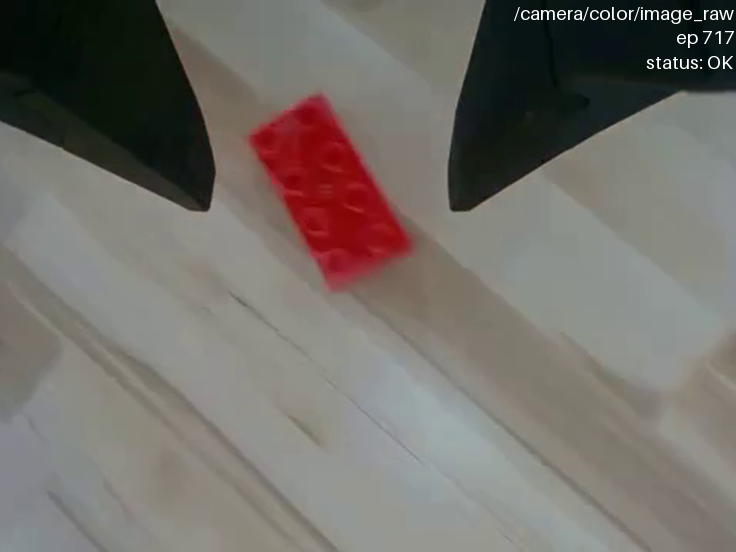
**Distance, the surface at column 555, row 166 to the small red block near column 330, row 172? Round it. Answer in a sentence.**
As the crow flies, the surface at column 555, row 166 to the small red block near column 330, row 172 is 8 cm.

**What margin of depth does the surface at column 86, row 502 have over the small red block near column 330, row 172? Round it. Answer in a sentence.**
The range offset of the surface at column 86, row 502 beyond the small red block near column 330, row 172 is 4 cm.

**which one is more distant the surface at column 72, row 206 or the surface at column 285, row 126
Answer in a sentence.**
Checking the surface at column 72, row 206 against the surface at column 285, row 126, the farther from the camera turns out to be the surface at column 72, row 206.

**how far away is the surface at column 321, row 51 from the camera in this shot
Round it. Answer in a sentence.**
The image puts the surface at column 321, row 51 at a depth of 19 cm.

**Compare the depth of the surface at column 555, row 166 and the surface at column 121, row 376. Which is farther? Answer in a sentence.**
In this photo, of the surface at column 555, row 166 and the surface at column 121, row 376, the more distant one is the surface at column 121, row 376.

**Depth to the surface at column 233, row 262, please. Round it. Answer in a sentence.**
The surface at column 233, row 262 is at a depth of 20 cm.

